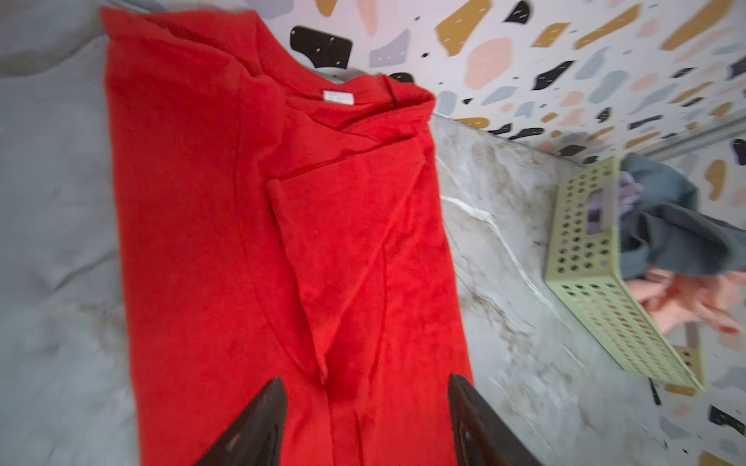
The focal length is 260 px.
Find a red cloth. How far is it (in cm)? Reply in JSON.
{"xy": [288, 266], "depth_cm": 18.5}
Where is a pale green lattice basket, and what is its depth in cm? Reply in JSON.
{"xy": [581, 274], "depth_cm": 30.9}
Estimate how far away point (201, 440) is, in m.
0.140
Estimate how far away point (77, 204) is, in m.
0.137
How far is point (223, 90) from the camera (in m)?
0.185
